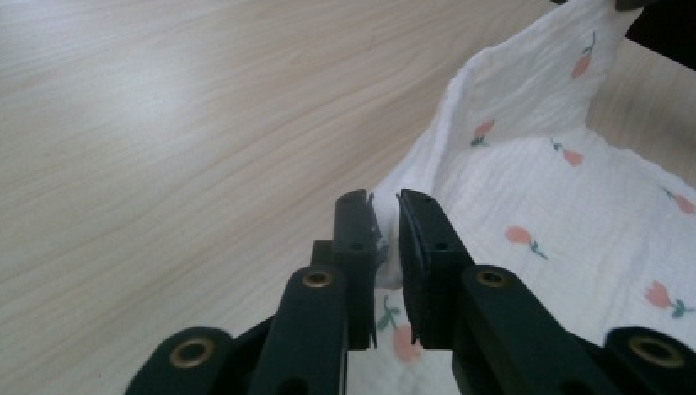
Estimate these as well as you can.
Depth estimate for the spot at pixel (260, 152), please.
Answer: Around 218 millimeters
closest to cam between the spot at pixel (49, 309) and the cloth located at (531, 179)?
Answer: The spot at pixel (49, 309)
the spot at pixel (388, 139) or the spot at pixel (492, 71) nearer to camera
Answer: The spot at pixel (492, 71)
